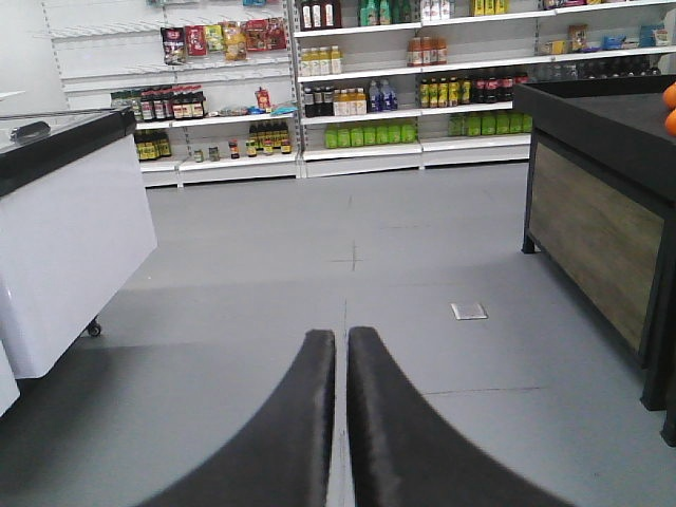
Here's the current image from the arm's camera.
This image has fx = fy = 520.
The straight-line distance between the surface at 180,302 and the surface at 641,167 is 5.8 ft.
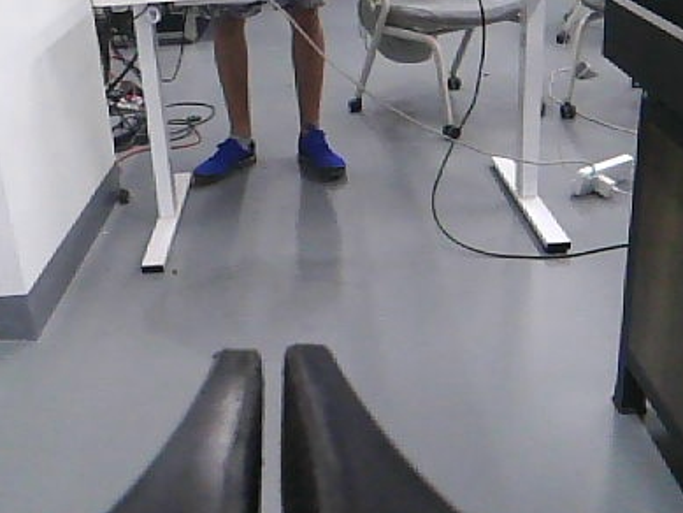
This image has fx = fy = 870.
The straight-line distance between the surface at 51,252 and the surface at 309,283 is 2.1 ft.
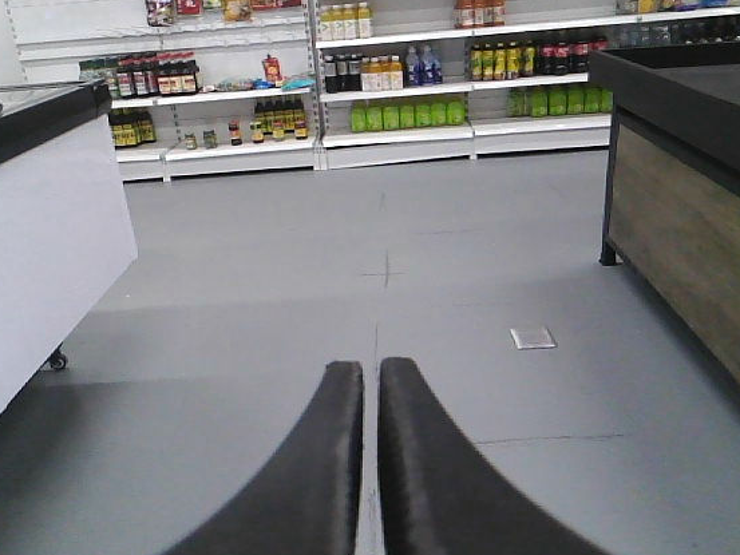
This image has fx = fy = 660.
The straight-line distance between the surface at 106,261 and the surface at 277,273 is 3.0 ft.
